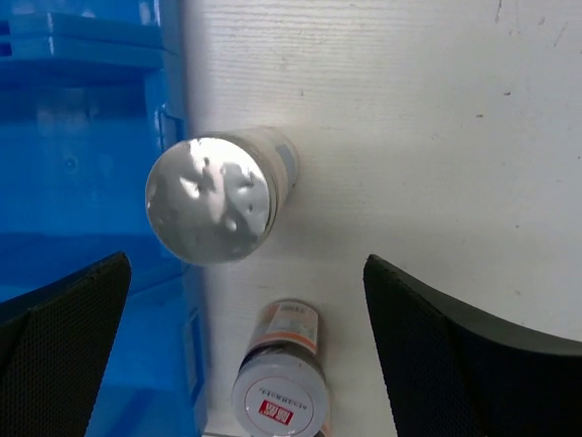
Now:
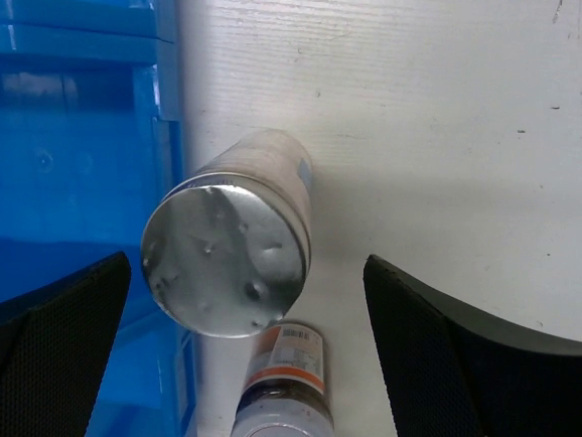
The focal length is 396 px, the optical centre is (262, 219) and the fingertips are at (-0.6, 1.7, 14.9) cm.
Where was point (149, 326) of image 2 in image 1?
[159, 296]
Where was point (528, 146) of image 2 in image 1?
[486, 129]
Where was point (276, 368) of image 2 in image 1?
[273, 333]
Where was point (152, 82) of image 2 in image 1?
[160, 83]
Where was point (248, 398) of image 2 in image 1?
[247, 358]
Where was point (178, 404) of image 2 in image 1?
[187, 375]
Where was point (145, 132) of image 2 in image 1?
[154, 126]
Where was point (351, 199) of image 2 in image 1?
[336, 184]
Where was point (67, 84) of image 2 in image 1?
[90, 98]
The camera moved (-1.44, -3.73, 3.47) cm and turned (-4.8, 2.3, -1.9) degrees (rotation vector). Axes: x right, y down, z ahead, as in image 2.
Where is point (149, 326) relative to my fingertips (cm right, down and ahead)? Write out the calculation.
In image 1: (159, 296)
Lens distortion: small
Without the rotation = (159, 296) rotated by (4.8, -2.3, 1.9) degrees = (141, 259)
Disparity in y = 259 - 326 = -67 px
Pixels from centre = 259 - 219 = 40 px
Depth = (focal length * move down - pixels from centre * move ahead) / disparity = (396 * (-3.73) - 40 * 3.47) / (-67) = (-1477.08 - 138.8) / (-67) = -1615.88 / (-67) = 24.1 cm
Right of the camera = (x - centre x) * depth / focal length = (149 - 262) * 24.1 / 396 = -6.9 cm
Down from the camera = (y - centre y) * depth / focal length = (326 - 219) * 24.1 / 396 = 6.5 cm
Offset = (right, down, depth) - fingertips = (-6.9, 6.5, 24.1) - (-0.6, 1.7, 14.9) = (-6.3, 4.8, 9.2) cm
Between the fingers? no
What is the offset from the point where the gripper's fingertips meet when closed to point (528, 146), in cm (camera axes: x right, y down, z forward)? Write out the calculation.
In image 1: (486, 129)
Lens distortion: small
Without the rotation = (486, 129) rotated by (4.8, -2.3, 1.9) degrees = (473, 103)
Disparity in x = 473 - 528 = -55 px
Pixels from centre = 473 - 262 = 211 px
Depth = (focal length * move right - pixels from centre * move ahead) / disparity = (396 * (-1.44) - 211 * 3.47) / (-55) = (-570.24 - 732.17) / (-55) = -1302.41 / (-55) = 23.7 cm
Right of the camera: about 16.2 cm
Down from the camera: about -4.4 cm
Offset = (right, down, depth) - fingertips = (16.2, -4.4, 23.7) - (-0.6, 1.7, 14.9) = (16.8, -6.1, 8.8) cm
Between the fingers? no
